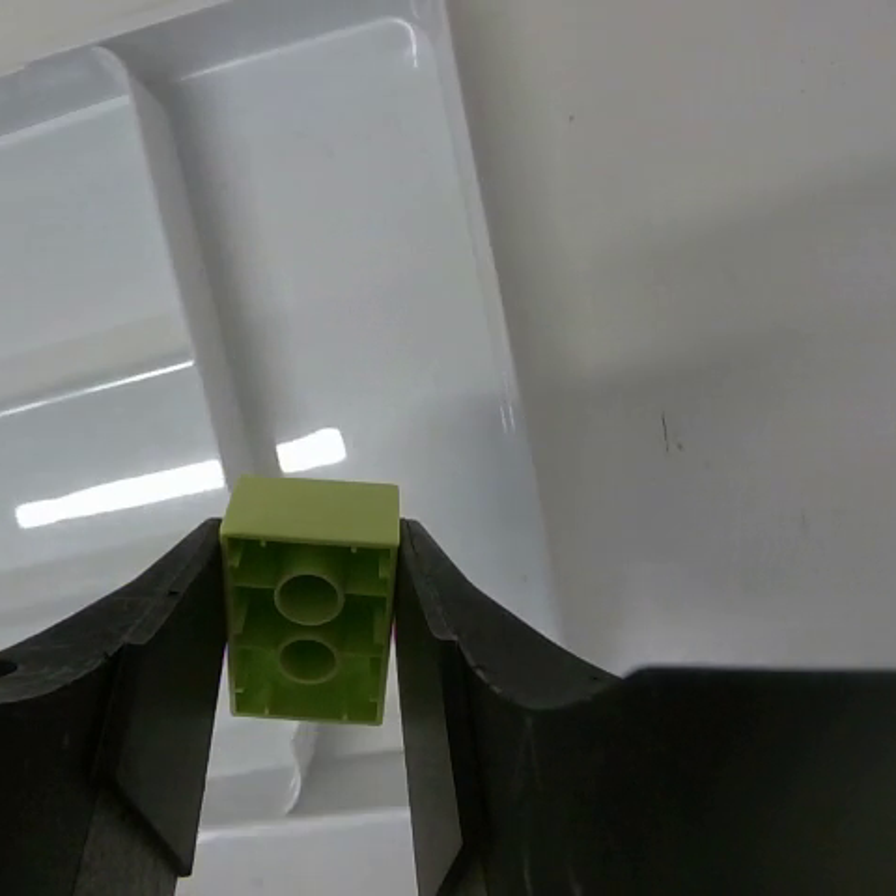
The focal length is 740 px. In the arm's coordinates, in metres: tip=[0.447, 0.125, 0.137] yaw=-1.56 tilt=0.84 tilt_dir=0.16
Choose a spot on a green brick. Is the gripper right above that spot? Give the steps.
Green brick: pixel (308, 542)
Where the gripper would land: (310, 536)
Error right in the image: about 0.004 m
Error up in the image: about 0.003 m
Image right, in the arm's axes = (cos(yaw), sin(yaw)) = (cos(-1.56), sin(-1.56)) = (0.011, -1.000)
Image up, in the arm's axes = (-sin(yaw), cos(yaw)) = (1.000, 0.011)
Move = error right * image right + error up * image up = 0.004 * (0.011, -1.000) + 0.003 * (1.000, 0.011) = (0.003, -0.004) m
Target = tip + move = (0.447, 0.125) + (0.003, -0.004) = (0.450, 0.121) m
Distance to move = sqrt(0.003^2 + (-0.004)^2) = 0.005 m
Lined up (within 0.02 m)? 0.005 < 0.02, so yes
